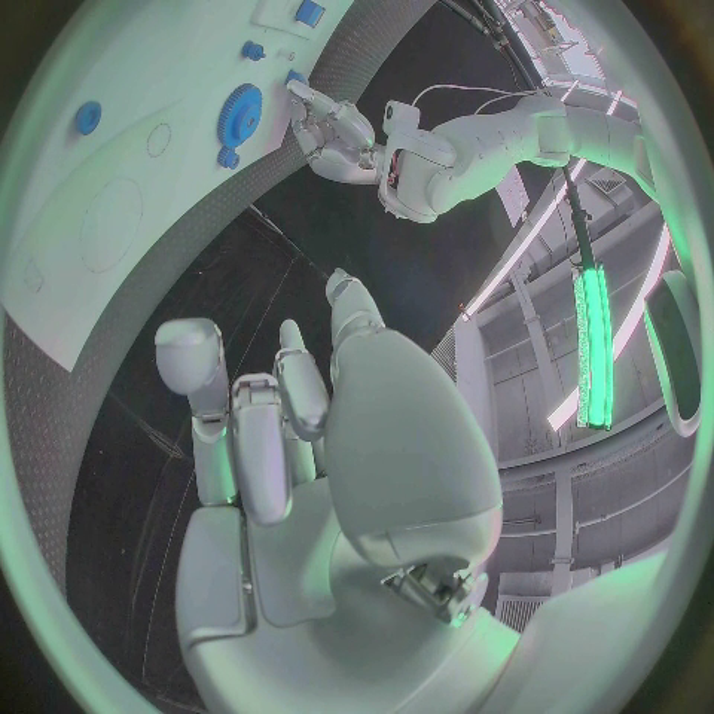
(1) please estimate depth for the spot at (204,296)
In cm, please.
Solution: 59.3 centimeters
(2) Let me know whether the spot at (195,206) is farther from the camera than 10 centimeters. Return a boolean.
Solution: True
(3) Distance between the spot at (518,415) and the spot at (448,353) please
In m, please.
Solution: 1.422 meters
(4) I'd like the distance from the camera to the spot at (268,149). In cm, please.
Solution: 24.4 centimeters
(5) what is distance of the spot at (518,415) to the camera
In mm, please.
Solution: 2106 millimeters
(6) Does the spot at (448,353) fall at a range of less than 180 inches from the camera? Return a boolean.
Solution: True
